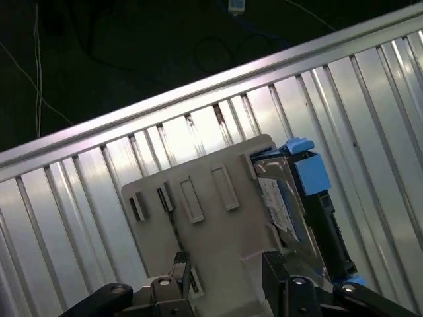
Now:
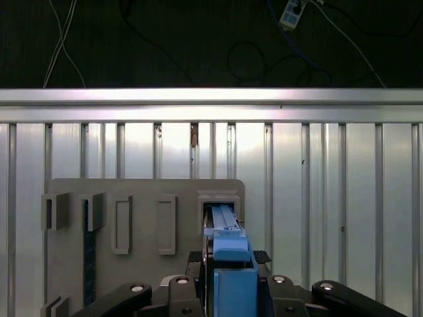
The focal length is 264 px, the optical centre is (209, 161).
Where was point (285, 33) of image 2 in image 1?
[238, 18]
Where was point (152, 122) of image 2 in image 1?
[183, 115]
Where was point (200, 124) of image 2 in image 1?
[220, 103]
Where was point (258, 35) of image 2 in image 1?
[214, 28]
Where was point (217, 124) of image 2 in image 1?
[232, 99]
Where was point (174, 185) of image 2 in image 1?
[219, 155]
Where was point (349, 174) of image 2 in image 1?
[344, 100]
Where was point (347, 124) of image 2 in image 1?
[329, 64]
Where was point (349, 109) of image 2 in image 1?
[325, 52]
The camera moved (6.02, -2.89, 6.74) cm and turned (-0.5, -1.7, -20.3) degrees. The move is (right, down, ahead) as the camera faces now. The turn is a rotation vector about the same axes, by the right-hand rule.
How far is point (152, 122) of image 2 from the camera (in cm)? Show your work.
Same point in image 1: (183, 115)
Lens distortion: small
Without the rotation = (183, 115) rotated by (0.5, 1.7, 20.3) degrees = (209, 108)
Shift in x = 209 - 152 = 57 px
Pixels from centre = 209 - 209 = 0 px
Depth = (focal length * move right - pixels from centre * move ahead) / shift = (264 * 6.02 - 0 * 6.74) / 57 = (1589.28 - 0) / 57 = 1589.28 / 57 = 27.9 cm
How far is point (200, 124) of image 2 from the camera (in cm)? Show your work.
Same point in image 1: (220, 103)
Lens distortion: small
Without the rotation = (220, 103) rotated by (0.5, 1.7, 20.3) degrees = (248, 109)
Shift in x = 248 - 200 = 48 px
Pixels from centre = 248 - 209 = 39 px
Depth = (focal length * move right - pixels from centre * move ahead) / shift = (264 * 6.02 - 39 * 6.74) / 48 = (1589.28 - 262.86) / 48 = 1326.42 / 48 = 27.6 cm
